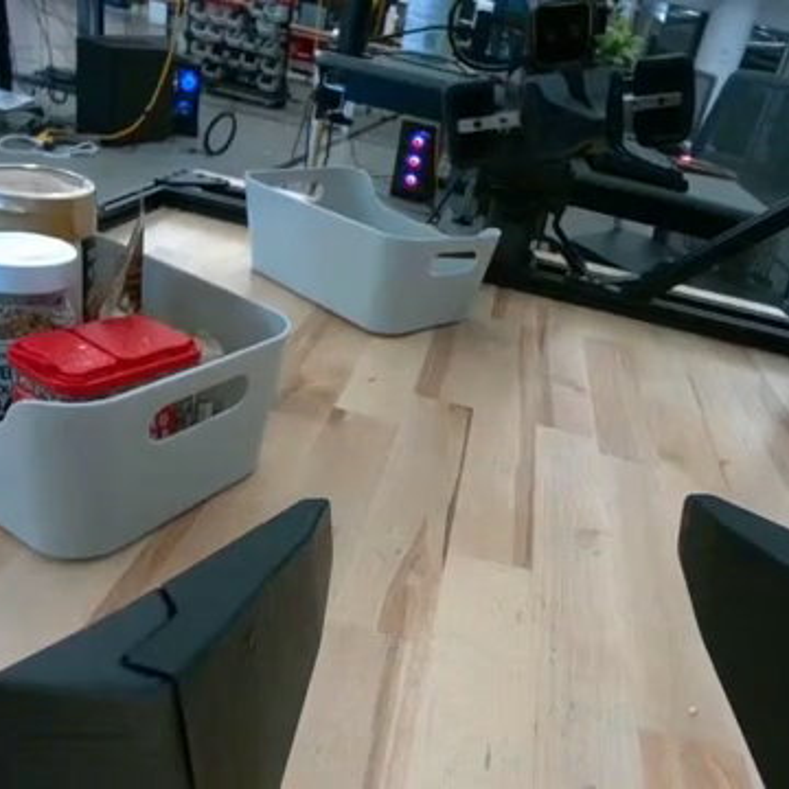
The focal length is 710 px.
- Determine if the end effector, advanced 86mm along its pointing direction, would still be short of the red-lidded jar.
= Yes.
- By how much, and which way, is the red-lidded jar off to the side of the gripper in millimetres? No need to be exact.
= 146 to the left
